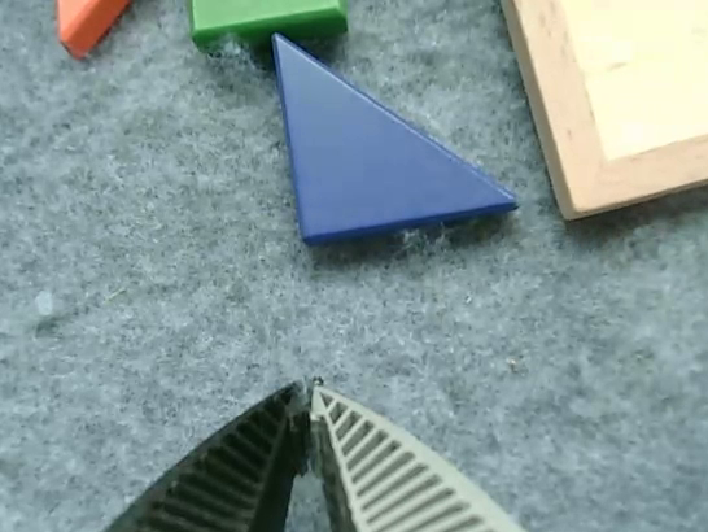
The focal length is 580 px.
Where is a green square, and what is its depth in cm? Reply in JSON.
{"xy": [252, 20], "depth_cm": 13.0}
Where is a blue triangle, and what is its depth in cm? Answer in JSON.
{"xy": [370, 175], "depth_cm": 12.6}
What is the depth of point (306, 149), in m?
0.128
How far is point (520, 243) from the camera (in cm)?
13.2
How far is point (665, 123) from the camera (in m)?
0.127
